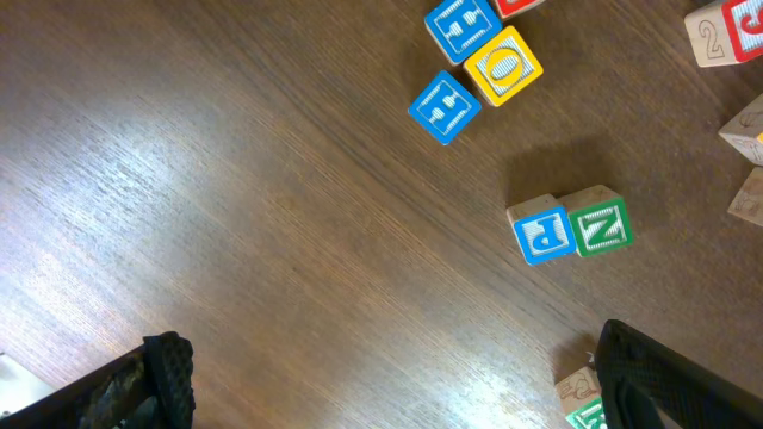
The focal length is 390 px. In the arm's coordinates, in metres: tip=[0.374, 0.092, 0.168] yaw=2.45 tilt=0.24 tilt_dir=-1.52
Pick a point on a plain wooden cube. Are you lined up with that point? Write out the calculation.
Plain wooden cube: pixel (745, 209)
Where the gripper would land: (423, 193)
Gap right in the image ~ 0.189 m
Gap up in the image ~ 0.002 m
Image right, in the arm's axes = (cos(yaw), sin(yaw)) = (cos(2.45), sin(2.45)) = (-0.770, 0.638)
Image up, in the arm's axes = (-sin(yaw), cos(yaw)) = (-0.638, -0.770)
Move = gap right * image right + gap up * image up = 0.189 * (-0.770, 0.638) + 0.002 * (-0.638, -0.770) = (-0.147, 0.119) m
Goal = tip + move = (0.374, 0.092) + (-0.147, 0.119) = (0.227, 0.211) m
Length of the move = sqrt((-0.147)**2 + 0.119**2) = 0.189 m
Lined up (within 0.02 m)? 0.189 >= 0.02, so no
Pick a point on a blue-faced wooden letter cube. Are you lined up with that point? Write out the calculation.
Blue-faced wooden letter cube: pixel (444, 109)
Where the gripper would land: (423, 193)
Gap right in the image ~ 0.011 m
Gap up in the image ~ 0.056 m
Image right, in the arm's axes = (cos(yaw), sin(yaw)) = (cos(2.45), sin(2.45)) = (-0.770, 0.638)
Image up, in the arm's axes = (-sin(yaw), cos(yaw)) = (-0.638, -0.770)
Move = gap right * image right + gap up * image up = 0.011 * (-0.770, 0.638) + 0.056 * (-0.638, -0.770) = (-0.044, -0.036) m
Goal = tip + move = (0.374, 0.092) + (-0.044, -0.036) = (0.330, 0.056) m
Length of the move = sqrt((-0.044)**2 + (-0.036)**2) = 0.057 m
Lined up (within 0.02 m)? 0.057 >= 0.02, so no
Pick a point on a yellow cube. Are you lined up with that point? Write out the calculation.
Yellow cube: pixel (502, 66)
Where the gripper would land: (423, 193)
Gap right in the image ~ 0.040 m
Gap up in the image ~ 0.079 m
Image right, in the arm's axes = (cos(yaw), sin(yaw)) = (cos(2.45), sin(2.45)) = (-0.770, 0.638)
Image up, in the arm's axes = (-sin(yaw), cos(yaw)) = (-0.638, -0.770)
Move = gap right * image right + gap up * image up = 0.040 * (-0.770, 0.638) + 0.079 * (-0.638, -0.770) = (-0.081, -0.035) m
Goal = tip + move = (0.374, 0.092) + (-0.081, -0.035) = (0.293, 0.057) m
Length of the move = sqrt((-0.081)**2 + (-0.035)**2) = 0.088 m
Lined up (within 0.02 m)? 0.088 >= 0.02, so no
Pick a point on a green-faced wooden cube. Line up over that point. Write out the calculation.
Green-faced wooden cube: pixel (594, 206)
Where the gripper would land: (423, 193)
Gap right in the image ~ 0.098 m
Gap up in the image ~ 0.004 m
Image right, in the arm's axes = (cos(yaw), sin(yaw)) = (cos(2.45), sin(2.45)) = (-0.770, 0.638)
Image up, in the arm's axes = (-sin(yaw), cos(yaw)) = (-0.638, -0.770)
Move = gap right * image right + gap up * image up = 0.098 * (-0.770, 0.638) + 0.004 * (-0.638, -0.770) = (-0.078, 0.059) m
Goal = tip + move = (0.374, 0.092) + (-0.078, 0.059) = (0.296, 0.151) m
Length of the move = sqrt((-0.078)**2 + 0.059**2) = 0.098 m
Lined up to begin with (within 0.02 m)? 0.098 >= 0.02, so no
